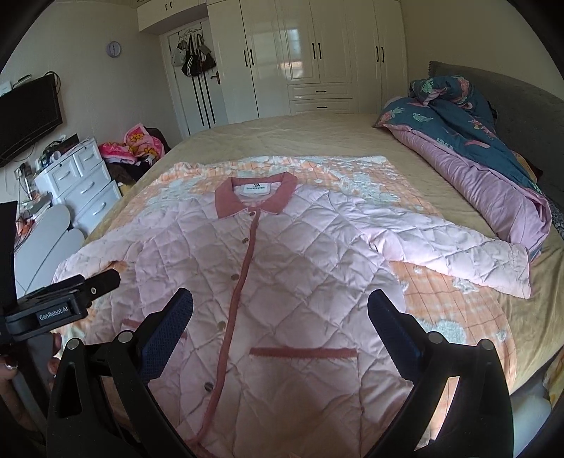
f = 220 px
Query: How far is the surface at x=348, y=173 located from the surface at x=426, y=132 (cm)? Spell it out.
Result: forty-nine centimetres
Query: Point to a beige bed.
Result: x=317, y=137
